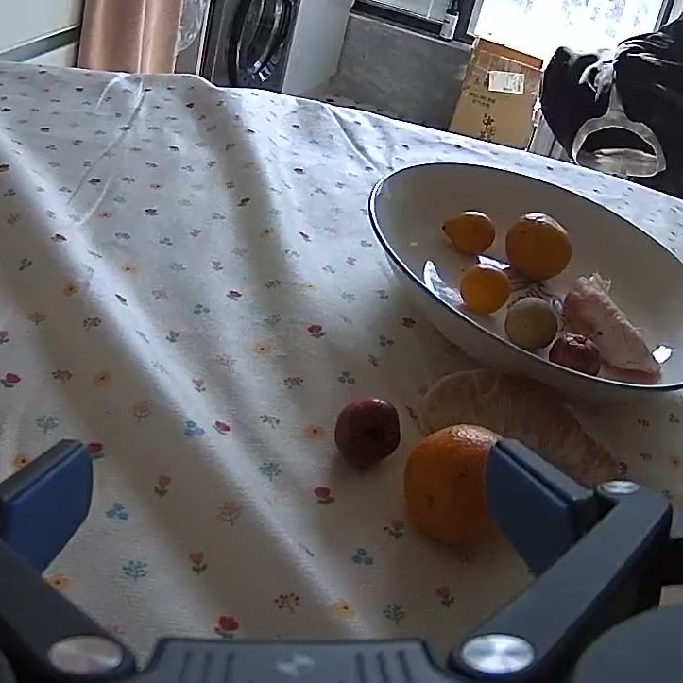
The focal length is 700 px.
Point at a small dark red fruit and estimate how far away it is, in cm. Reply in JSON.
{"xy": [370, 421], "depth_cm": 25.4}
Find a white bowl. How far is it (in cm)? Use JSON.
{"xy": [658, 294], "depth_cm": 38.1}
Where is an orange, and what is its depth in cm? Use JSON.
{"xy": [449, 464], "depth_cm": 22.3}
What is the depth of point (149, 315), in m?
0.308
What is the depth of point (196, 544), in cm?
21.5
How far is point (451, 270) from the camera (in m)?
0.382
